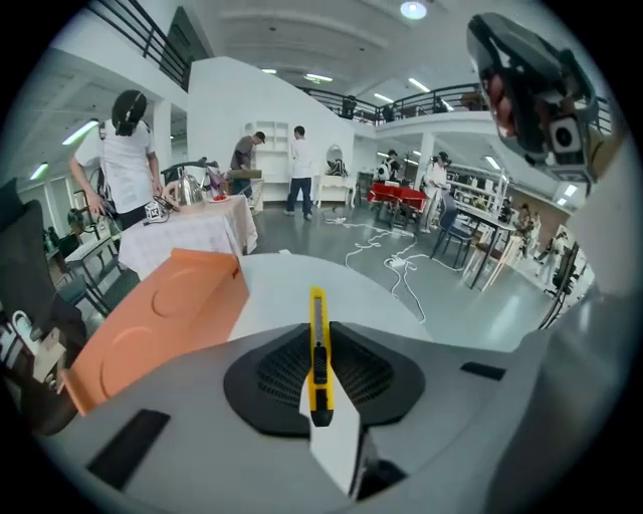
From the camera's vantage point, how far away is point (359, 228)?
92.18 inches

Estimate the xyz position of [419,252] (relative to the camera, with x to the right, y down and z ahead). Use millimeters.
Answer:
(1300, -1, 1771)

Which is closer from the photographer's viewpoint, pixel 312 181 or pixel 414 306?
pixel 414 306

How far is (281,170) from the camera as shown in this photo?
3.065 meters

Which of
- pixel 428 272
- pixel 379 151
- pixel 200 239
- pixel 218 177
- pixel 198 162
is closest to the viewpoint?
pixel 200 239

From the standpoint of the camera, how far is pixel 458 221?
2403 millimetres

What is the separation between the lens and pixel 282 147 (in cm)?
283.9

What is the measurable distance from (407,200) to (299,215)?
2043mm

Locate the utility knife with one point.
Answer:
[317, 353]

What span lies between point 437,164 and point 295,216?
2.717 m

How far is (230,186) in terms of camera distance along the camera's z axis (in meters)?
2.479

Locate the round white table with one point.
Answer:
(286, 287)

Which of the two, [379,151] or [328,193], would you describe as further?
[379,151]

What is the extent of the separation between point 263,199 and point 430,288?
3.345 m

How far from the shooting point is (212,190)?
2.300 m

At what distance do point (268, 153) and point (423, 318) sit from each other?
3.703 metres

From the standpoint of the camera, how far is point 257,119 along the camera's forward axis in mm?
2383

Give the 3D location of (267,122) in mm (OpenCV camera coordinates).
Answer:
(-1086, -2708, 2486)

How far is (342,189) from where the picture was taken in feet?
11.796
